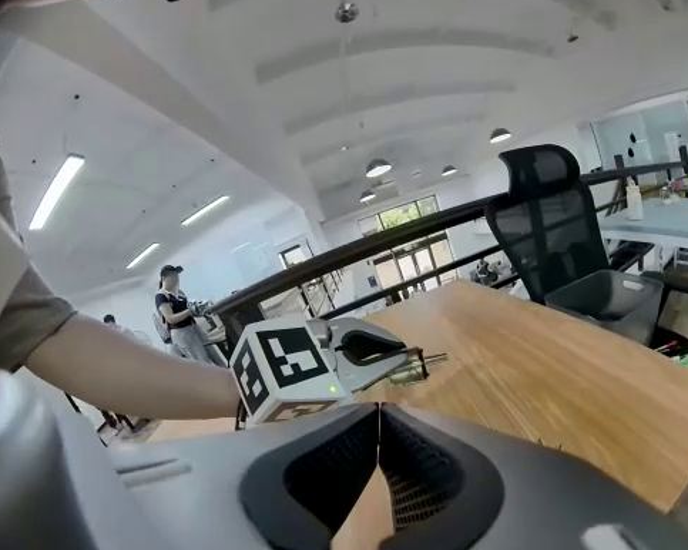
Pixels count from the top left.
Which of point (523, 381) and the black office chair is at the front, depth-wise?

point (523, 381)

